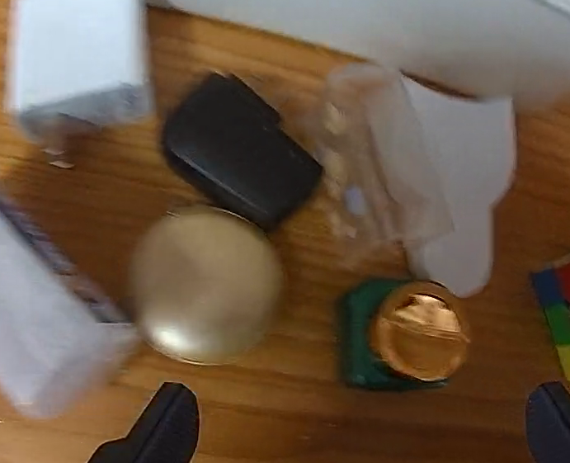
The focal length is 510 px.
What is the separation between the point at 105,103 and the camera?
174mm

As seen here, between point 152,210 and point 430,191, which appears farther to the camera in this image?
point 152,210

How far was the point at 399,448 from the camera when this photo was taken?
0.180 metres

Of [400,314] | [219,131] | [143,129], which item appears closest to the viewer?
[400,314]

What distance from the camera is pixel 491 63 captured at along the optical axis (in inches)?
7.39

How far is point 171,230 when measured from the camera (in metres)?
0.172

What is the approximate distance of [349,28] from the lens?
0.631ft

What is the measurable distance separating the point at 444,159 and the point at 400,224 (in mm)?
51

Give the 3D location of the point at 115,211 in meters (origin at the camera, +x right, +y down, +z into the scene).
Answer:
(-0.065, -0.008, 0.187)

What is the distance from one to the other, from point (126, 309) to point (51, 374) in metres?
0.061

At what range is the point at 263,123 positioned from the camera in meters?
0.177

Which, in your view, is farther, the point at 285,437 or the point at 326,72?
the point at 326,72

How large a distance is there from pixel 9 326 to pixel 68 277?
0.081 feet

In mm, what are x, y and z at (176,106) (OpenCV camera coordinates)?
(-39, -44, 175)

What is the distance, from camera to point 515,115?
224 mm

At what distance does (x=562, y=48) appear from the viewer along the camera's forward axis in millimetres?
161

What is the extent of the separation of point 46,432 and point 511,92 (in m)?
0.237

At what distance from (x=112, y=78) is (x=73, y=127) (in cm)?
2.9

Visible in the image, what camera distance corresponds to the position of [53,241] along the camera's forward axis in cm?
18.0

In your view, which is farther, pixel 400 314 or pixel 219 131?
pixel 219 131

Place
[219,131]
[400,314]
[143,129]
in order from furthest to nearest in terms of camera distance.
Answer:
[143,129] > [219,131] > [400,314]

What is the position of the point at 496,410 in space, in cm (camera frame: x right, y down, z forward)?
(8.7, 7.5, 18.9)
